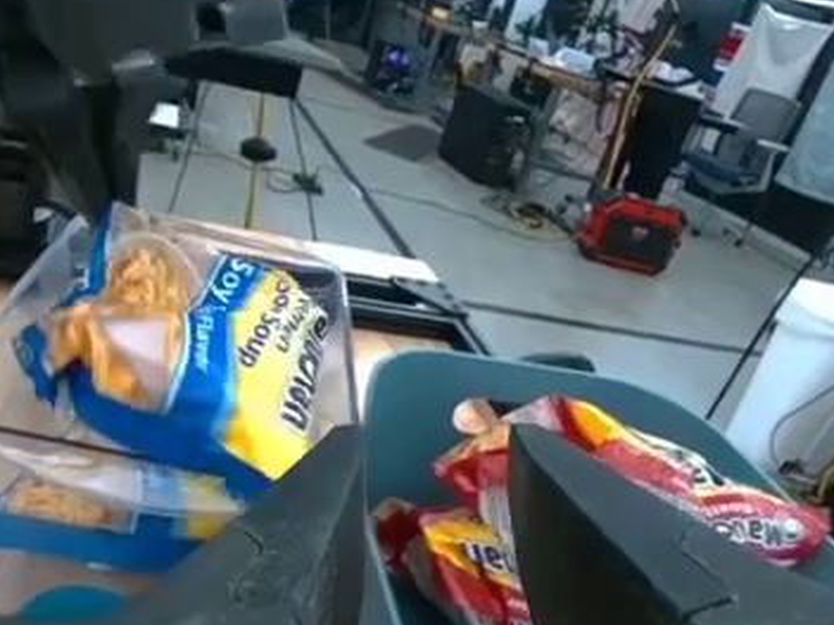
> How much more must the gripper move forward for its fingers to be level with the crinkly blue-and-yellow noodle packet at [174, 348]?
Roughly 6.7 inches
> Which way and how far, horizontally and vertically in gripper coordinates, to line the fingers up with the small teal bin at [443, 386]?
Right by 0.9 inches and down by 4.2 inches
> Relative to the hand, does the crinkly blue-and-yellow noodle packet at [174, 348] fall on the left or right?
Left
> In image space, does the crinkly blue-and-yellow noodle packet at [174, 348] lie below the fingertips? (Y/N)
N
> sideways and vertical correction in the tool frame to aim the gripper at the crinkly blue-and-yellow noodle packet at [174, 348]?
Left by 3.4 inches and down by 2.2 inches
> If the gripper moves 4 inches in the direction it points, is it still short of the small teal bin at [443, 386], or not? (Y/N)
Y
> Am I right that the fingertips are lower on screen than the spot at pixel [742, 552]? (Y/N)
N
